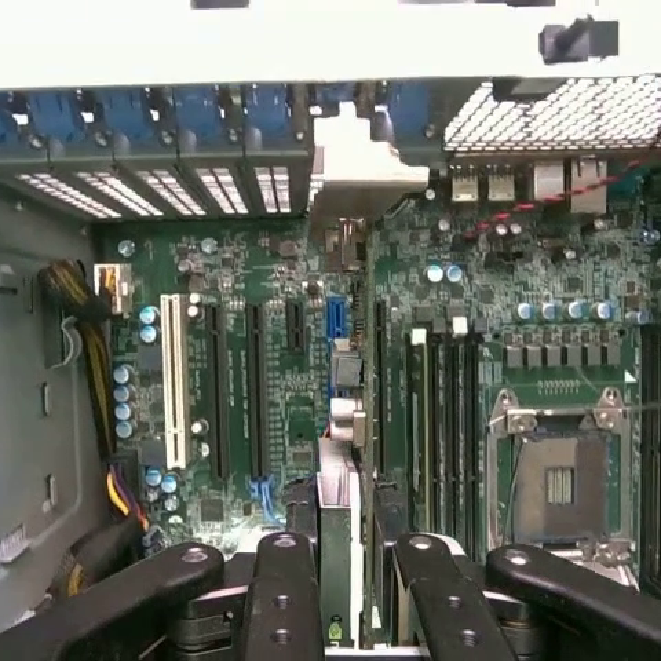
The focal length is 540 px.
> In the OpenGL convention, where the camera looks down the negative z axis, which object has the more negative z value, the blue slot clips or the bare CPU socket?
the bare CPU socket
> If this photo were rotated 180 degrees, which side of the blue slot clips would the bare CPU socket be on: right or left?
left
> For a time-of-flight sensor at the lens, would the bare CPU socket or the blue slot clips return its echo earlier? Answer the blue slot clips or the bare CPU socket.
the blue slot clips
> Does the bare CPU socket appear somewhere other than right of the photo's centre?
no
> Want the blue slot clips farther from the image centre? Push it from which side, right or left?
right
